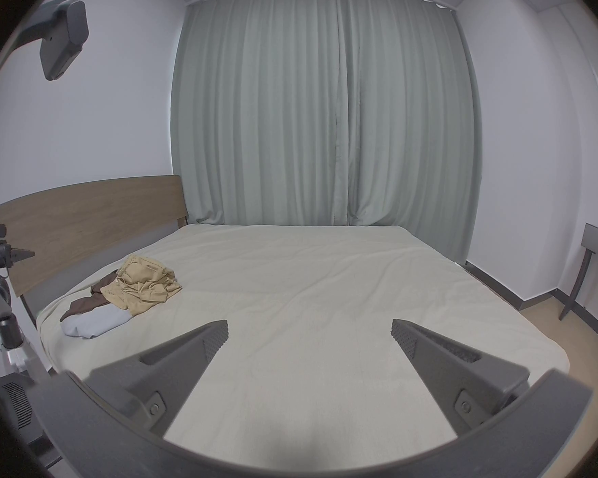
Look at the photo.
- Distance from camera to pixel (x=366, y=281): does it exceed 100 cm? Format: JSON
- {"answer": false}
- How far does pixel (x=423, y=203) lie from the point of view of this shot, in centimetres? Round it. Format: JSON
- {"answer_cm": 130}
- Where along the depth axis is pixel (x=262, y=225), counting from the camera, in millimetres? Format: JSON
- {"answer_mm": 1507}
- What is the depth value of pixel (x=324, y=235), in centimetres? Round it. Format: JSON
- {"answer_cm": 118}
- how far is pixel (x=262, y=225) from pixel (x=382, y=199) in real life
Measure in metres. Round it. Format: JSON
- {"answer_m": 1.03}
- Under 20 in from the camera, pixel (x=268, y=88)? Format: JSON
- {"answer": false}
